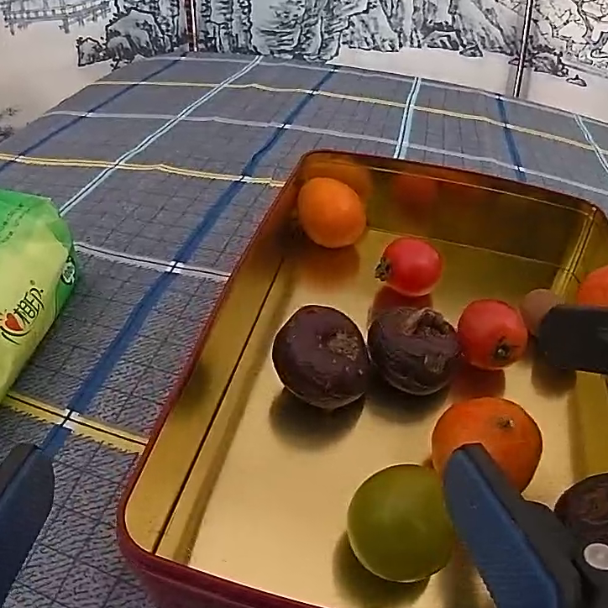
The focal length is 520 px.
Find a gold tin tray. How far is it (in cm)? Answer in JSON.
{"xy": [244, 483], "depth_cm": 17.9}
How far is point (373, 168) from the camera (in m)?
0.28
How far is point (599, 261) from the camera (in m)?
0.23
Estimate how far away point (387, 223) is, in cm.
29.7
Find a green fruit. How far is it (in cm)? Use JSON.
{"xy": [399, 525], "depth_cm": 13.3}
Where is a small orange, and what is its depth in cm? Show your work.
Pixel: (333, 222)
Opposite edges: (331, 178), (331, 248)
Apparent size = 248 - 178 = 70 px
True size: about 3.8 cm
Distance = focal length * true size / apparent size = 520 * 3.8 / 70 = 28.2 cm
